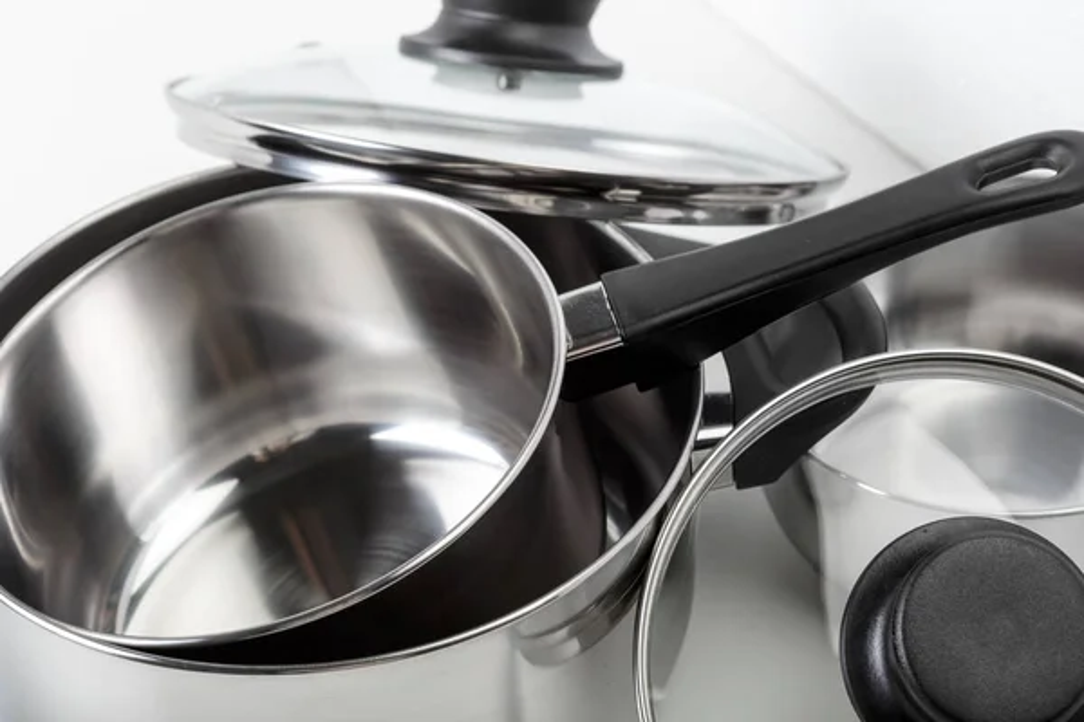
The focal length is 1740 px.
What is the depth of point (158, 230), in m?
0.55
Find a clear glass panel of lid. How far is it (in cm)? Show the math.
Pixel: (506, 136)
Opposite edges: (170, 92), (842, 174)
Apparent span = √((842 - 170)² + (174 - 92)²) = 677 px
Real span ≈ 19.7 cm
Distance = focal length × real span / apparent span = 1740 × 19.7 / 677 = 50.6 cm
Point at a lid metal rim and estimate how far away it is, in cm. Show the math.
Pixel: (497, 177)
Opposite edges: (183, 134), (817, 210)
Apparent span = √((817 - 183)² + (210 - 134)²) = 639 px
Real span ≈ 17.8 cm
Distance = focal length × real span / apparent span = 1740 × 17.8 / 639 = 48.5 cm
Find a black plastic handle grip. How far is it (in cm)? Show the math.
Pixel: (772, 383)
Opposite edges: (734, 484), (869, 293)
Apparent span = √((869 - 734)² + (484 - 293)²) = 234 px
Real span ≈ 6.6 cm
Distance = focal length × real span / apparent span = 1740 × 6.6 / 234 = 49.1 cm
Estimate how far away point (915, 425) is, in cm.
49.2
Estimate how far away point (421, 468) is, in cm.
58.5
